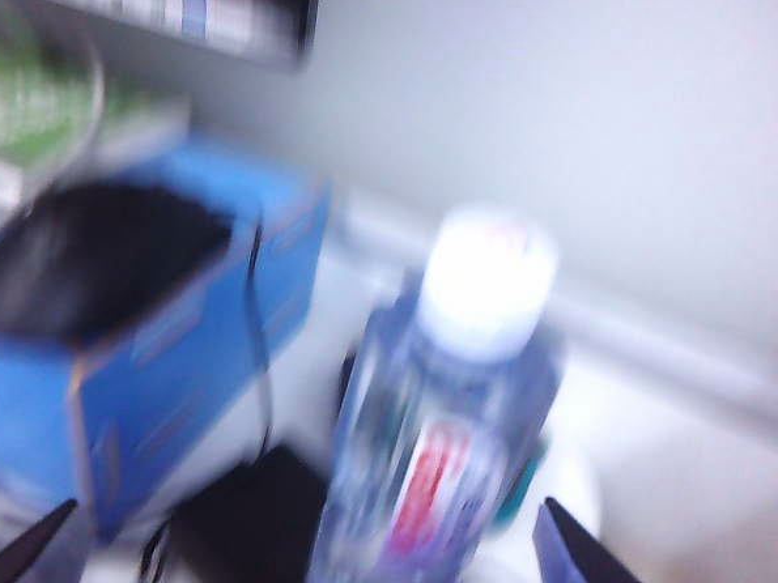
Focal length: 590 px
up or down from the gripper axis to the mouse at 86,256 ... down
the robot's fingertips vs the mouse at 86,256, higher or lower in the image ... lower
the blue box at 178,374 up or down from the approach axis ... down
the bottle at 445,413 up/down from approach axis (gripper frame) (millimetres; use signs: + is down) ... 33
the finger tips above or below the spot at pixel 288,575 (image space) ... above
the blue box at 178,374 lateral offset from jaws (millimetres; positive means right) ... -86
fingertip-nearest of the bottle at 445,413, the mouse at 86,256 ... bottle
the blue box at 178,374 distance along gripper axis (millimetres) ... 155
